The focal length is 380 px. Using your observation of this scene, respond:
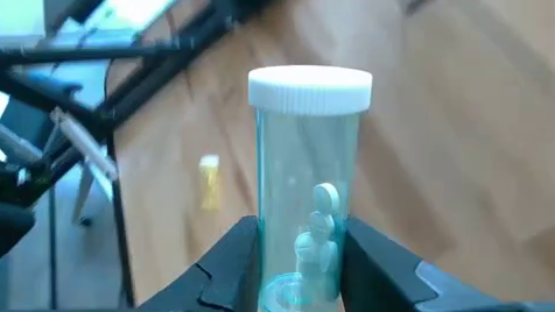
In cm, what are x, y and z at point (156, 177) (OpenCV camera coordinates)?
(-18.9, 3.4, 58.2)

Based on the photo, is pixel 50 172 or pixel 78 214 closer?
pixel 50 172

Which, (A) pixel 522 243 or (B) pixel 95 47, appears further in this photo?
(B) pixel 95 47

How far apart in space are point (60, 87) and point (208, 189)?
1.064 ft

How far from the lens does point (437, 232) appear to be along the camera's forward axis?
34.9 cm

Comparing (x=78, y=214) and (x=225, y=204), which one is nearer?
(x=225, y=204)

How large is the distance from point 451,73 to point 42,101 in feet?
1.925

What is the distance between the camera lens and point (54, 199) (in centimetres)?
231.2

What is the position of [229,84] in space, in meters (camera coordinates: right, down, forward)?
(-0.073, -0.107, 0.568)

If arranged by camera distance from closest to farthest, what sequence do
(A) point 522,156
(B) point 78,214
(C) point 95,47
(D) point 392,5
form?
1. (A) point 522,156
2. (D) point 392,5
3. (C) point 95,47
4. (B) point 78,214

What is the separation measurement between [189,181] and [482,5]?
417 millimetres

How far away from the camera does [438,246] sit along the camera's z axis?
345mm

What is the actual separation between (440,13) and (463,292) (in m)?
0.431

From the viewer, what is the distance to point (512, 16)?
0.384 meters

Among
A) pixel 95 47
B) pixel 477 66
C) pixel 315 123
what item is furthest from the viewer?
pixel 95 47

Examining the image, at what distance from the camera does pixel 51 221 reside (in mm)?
2236

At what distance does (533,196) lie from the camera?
0.321 meters

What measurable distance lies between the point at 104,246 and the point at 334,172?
6.817ft

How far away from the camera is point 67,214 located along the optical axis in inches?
85.60

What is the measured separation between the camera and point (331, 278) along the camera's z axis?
96 mm

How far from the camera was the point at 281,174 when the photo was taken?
0.091 m

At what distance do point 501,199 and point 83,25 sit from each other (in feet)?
3.070

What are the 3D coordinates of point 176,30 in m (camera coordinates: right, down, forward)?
(-0.186, -0.229, 0.691)
